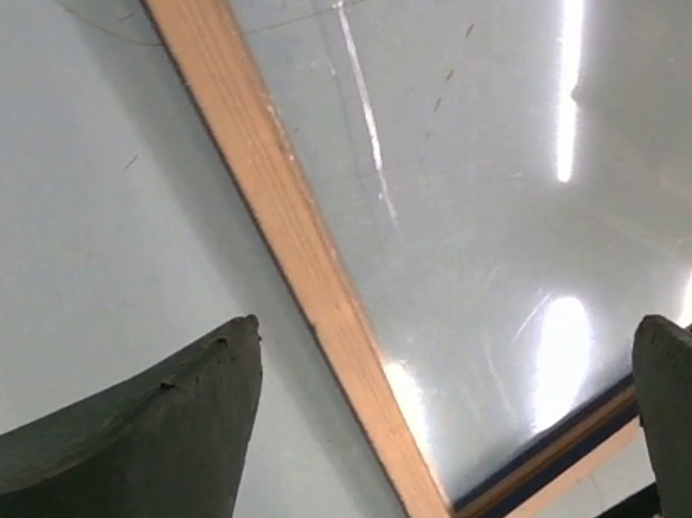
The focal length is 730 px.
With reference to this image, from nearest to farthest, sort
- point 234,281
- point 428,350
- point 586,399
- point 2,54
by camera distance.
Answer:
point 2,54 → point 234,281 → point 428,350 → point 586,399

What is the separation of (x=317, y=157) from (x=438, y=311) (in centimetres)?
8.6

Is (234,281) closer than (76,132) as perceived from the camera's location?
No

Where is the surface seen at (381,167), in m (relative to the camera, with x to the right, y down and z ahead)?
(0.012, -0.031, 0.243)

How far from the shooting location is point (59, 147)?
0.658 feet

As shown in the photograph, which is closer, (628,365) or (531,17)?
(531,17)

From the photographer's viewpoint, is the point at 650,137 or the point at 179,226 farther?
the point at 650,137

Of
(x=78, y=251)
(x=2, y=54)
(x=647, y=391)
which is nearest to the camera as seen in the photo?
(x=647, y=391)

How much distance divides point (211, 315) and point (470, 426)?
137mm

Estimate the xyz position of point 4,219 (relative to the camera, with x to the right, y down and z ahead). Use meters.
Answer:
(-0.088, -0.011, 0.203)

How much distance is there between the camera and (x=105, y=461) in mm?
88

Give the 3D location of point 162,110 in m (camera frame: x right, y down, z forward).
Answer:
(-0.049, -0.041, 0.206)

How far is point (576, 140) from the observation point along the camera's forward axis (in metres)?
0.27

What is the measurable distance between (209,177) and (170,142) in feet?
0.05

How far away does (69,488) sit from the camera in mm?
81

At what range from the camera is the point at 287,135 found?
22.3 centimetres

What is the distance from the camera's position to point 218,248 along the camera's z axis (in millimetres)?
232

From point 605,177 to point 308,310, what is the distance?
13.7 centimetres

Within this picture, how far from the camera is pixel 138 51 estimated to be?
7.79 inches

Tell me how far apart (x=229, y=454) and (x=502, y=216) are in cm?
17.1

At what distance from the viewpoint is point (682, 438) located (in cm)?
11.2

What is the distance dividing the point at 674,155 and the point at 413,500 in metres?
0.18

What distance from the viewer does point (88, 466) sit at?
0.09m
